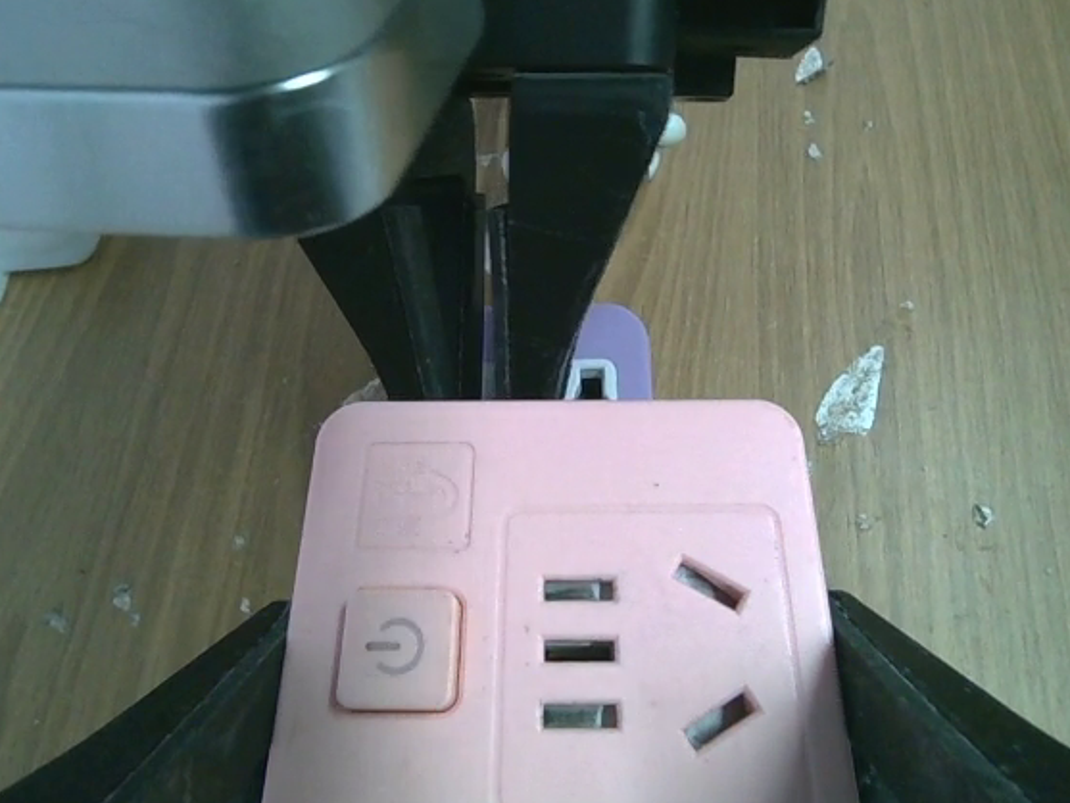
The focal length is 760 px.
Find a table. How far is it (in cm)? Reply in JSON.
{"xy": [1021, 194], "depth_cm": 21.2}
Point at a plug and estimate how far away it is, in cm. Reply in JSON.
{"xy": [627, 339], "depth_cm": 16.4}
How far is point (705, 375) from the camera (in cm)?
19.2
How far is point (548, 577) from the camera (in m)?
0.082
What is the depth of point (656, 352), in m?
0.196
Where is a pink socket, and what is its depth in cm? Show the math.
Pixel: (559, 675)
Edges: (289, 614), (828, 614)
Apparent span = 828 - 289 = 539 px
Physical span ~ 5.8 cm
Depth = focal length * physical span / apparent span = 760 * 5.8 / 539 = 8.2 cm
